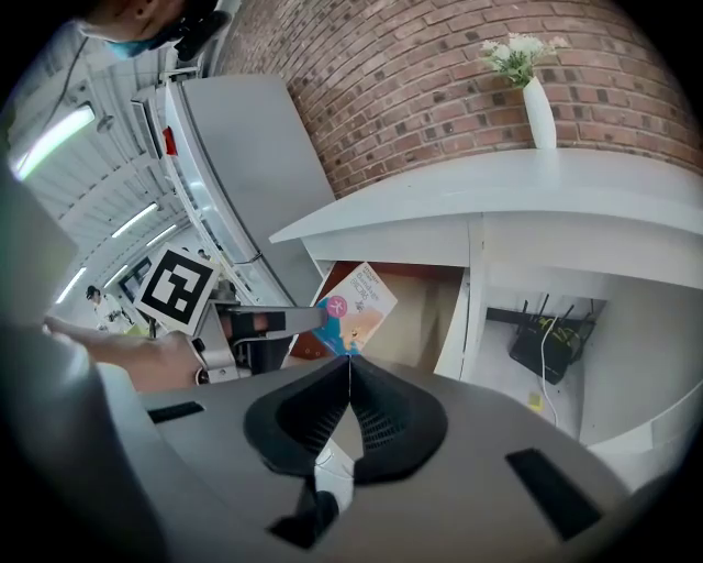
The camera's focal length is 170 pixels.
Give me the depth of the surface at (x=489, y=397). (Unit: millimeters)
About 50 mm
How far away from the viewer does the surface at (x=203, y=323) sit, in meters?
About 0.107 m
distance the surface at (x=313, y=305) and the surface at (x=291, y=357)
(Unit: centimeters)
About 13.4 cm
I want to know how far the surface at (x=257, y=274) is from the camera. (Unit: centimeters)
About 62.1 cm
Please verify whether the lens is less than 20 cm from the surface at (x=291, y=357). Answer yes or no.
No
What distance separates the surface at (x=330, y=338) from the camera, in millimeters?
About 207 mm
